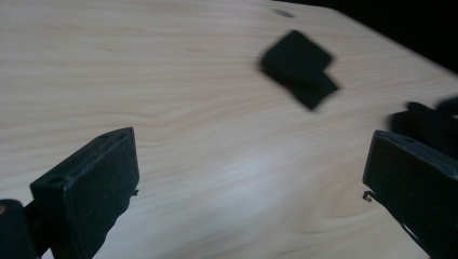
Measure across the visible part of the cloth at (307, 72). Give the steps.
Physical span ≈ 8.9 cm
Opposite edges: (274, 45), (332, 92)
Span in the image = √((332 − 274)² + (92 − 45)²) = 75 px
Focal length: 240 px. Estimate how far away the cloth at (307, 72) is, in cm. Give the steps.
Distance = focal length × physical span / span in the image = 240 × 8.9 / 75 = 28.5 cm
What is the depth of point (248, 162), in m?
0.17
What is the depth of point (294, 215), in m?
0.15
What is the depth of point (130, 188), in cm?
8.4
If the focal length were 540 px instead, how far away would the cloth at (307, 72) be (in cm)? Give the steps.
Distance = focal length × physical span / span in the image = 540 × 8.9 / 75 = 64.1 cm
